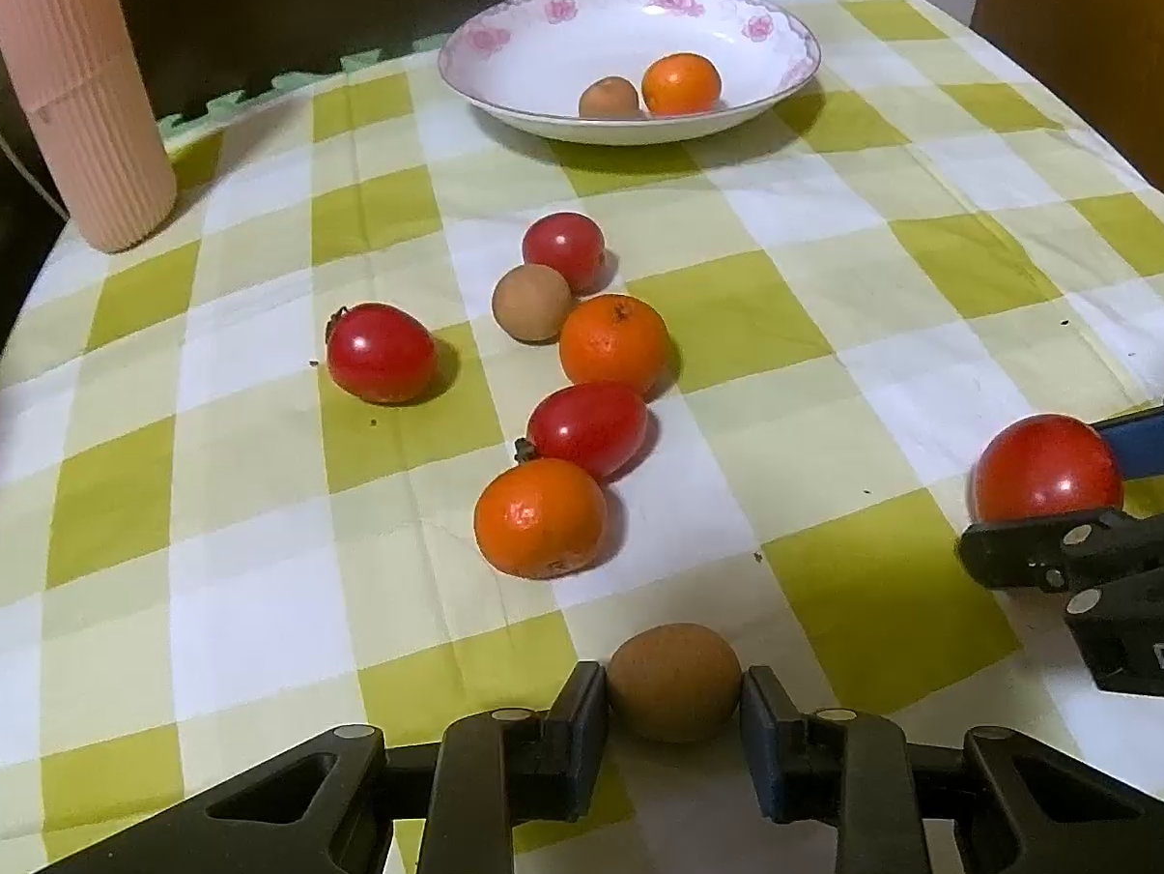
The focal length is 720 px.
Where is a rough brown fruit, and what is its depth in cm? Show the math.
Pixel: (675, 683)
Edge pixels: (674, 624), (674, 743)
Size in pixels = 743 − 624 = 119 px
True size ≈ 2.6 cm
Depth = focal length × true size / size in pixels = 720 × 2.6 / 119 = 15.7 cm
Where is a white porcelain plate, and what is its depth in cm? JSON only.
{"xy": [524, 59], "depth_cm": 31.7}
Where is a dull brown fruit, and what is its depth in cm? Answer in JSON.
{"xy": [533, 302], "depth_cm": 21.6}
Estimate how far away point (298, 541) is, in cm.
18.6
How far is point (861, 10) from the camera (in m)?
0.382
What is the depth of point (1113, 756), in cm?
16.4
